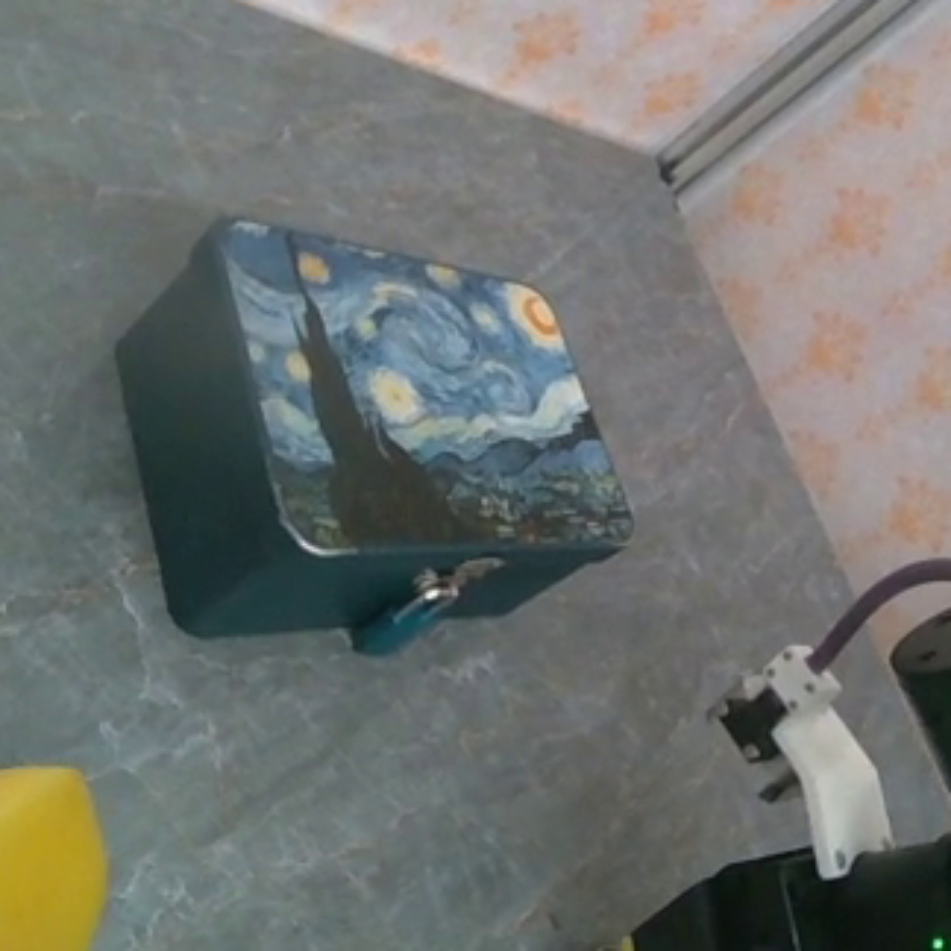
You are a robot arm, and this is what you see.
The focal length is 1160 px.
How far does the TCP still need to travel forward to reach the level of the padlock @ 403,617, in m? Answer: 0.279
Where is the padlock @ 403,617 left-right relative to the gripper fingers, and how far, in m? Positive means right. Answer: -0.081
Does reaching the box @ 403,427 mean moving the hand left or right? Answer: left
